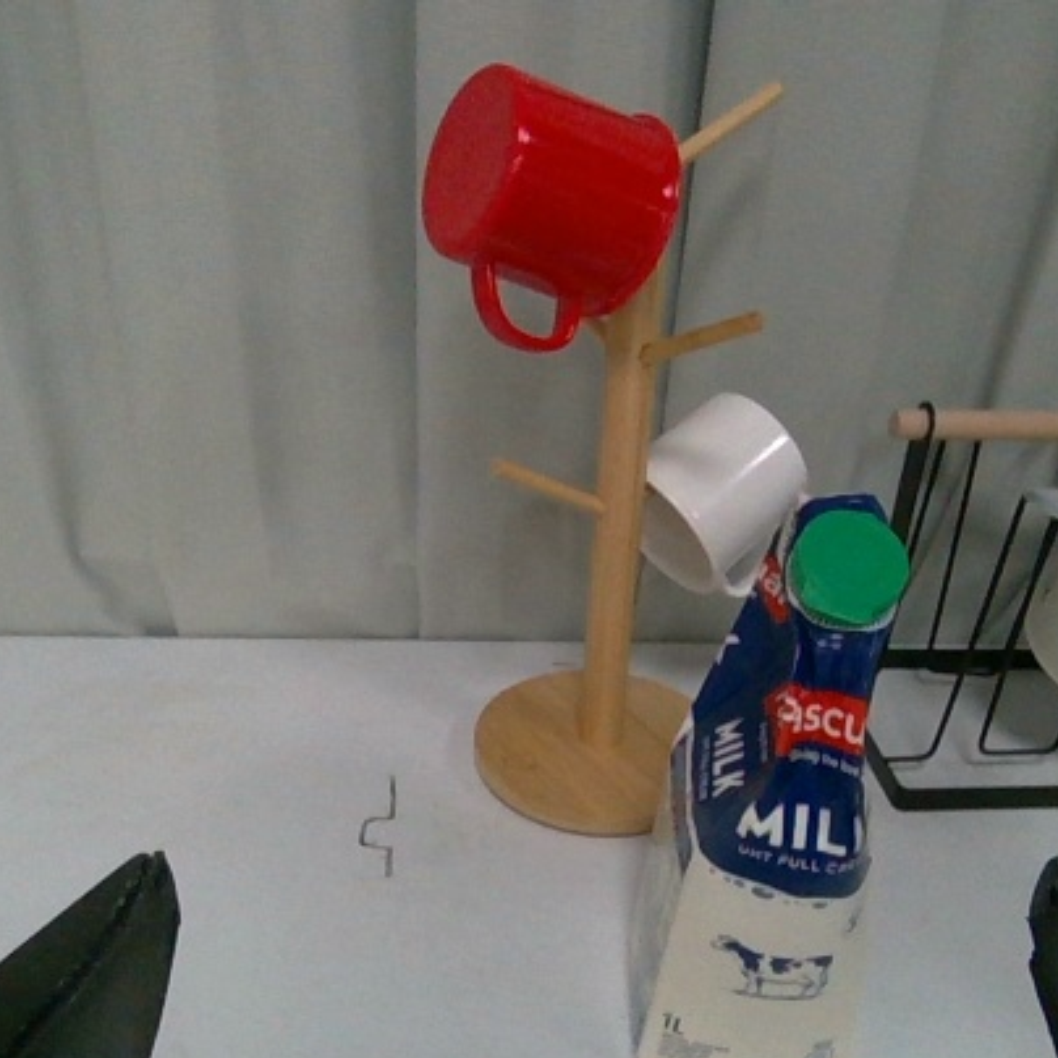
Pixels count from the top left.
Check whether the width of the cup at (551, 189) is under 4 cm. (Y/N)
N.
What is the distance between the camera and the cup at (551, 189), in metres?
0.342 m.
